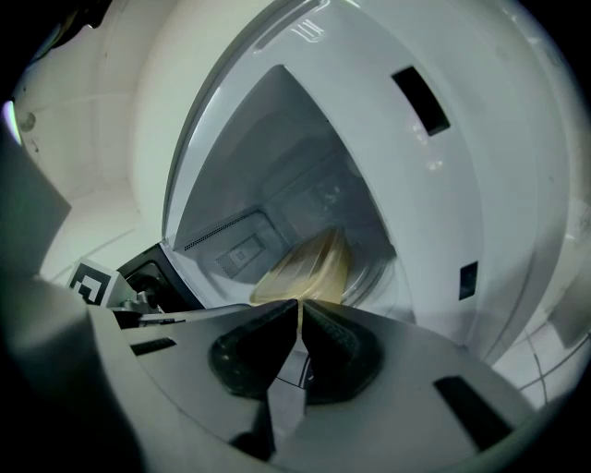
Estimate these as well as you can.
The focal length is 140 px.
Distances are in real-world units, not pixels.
Query: What is the distance between point column 299, row 215 and point column 293, row 115, measured point to point? Don't use digits.
Result: two hundred ninety-nine millimetres
Query: Checking: how far is point column 213, row 265 from my camera right now? Don't use digits.
Result: two hundred sixty millimetres
Query: Looking at this photo, would you say point column 299, row 215 is nearer to the camera than point column 396, row 326?
Result: no
